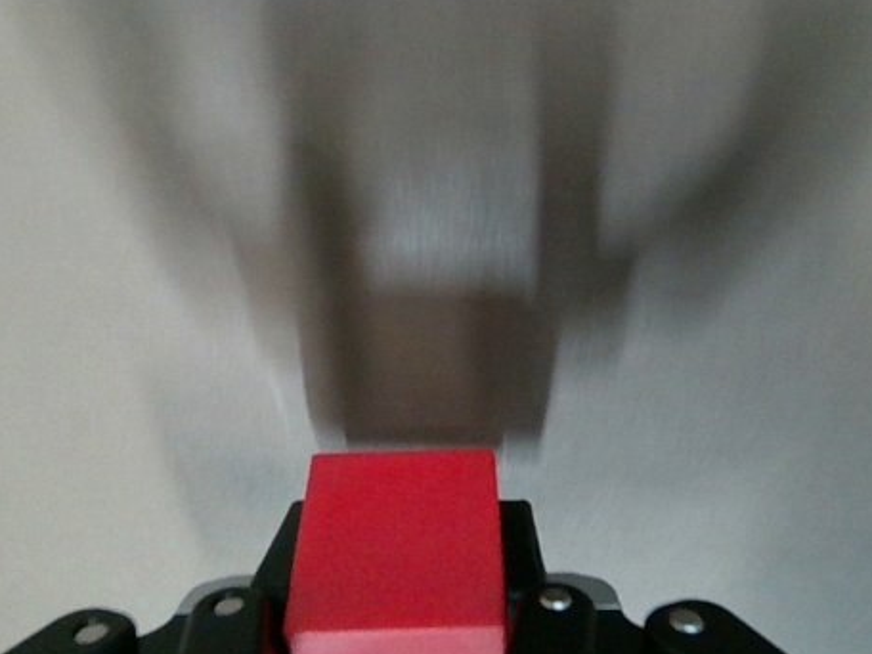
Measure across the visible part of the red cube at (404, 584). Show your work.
Actual span ≈ 3.5 cm
Edges: (290, 587), (504, 582)
Span in the image = √((504 − 290)² + (587 − 582)²) = 214 px
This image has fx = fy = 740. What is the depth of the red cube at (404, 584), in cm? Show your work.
Distance = focal length × actual span ÷ span in the image = 740 × 3.5 ÷ 214 = 12.1 cm
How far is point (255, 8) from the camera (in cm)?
11.4
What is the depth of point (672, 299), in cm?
14.2
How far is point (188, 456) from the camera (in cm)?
17.2
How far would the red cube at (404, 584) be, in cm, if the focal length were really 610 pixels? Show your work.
Distance = focal length × actual span ÷ span in the image = 610 × 3.5 ÷ 214 = 10.0 cm
